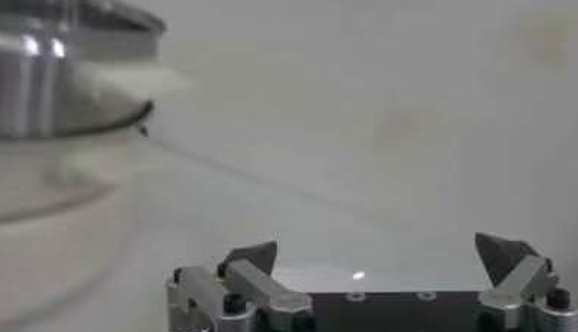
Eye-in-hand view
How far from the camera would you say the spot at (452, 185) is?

0.653 metres

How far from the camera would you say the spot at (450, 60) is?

0.614 metres

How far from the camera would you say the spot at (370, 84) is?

0.652 metres

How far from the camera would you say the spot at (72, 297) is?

0.389 metres

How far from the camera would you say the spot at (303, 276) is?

0.540 metres

